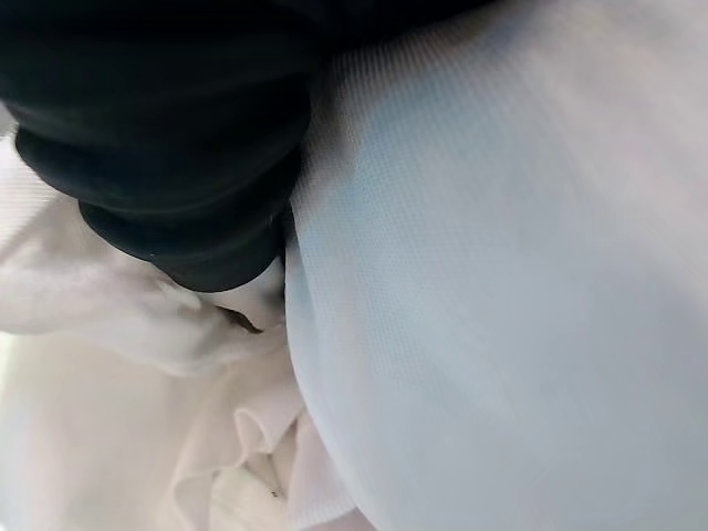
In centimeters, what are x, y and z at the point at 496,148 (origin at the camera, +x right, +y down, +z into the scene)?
(3.1, -2.6, 6.9)

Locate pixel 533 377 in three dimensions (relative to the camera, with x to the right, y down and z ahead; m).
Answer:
(0.041, 0.020, 0.073)

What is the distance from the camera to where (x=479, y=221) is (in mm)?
71

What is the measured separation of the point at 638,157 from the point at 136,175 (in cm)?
8.6

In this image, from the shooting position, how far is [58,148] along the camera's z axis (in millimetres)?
55

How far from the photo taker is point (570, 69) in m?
0.064

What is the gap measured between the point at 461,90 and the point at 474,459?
0.267 feet

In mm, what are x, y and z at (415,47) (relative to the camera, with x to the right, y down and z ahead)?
(15, -44, 67)

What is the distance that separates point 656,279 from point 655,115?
0.095 ft

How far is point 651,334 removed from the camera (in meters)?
0.065

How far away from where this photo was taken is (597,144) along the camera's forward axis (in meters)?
0.064

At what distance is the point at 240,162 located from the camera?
0.062m

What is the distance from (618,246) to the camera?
0.066 meters

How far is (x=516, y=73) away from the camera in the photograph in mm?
66

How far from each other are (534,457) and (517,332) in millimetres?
29

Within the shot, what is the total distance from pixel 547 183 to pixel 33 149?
9.3 cm

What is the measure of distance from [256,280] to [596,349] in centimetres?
7.2

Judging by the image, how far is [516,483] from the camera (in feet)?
0.272
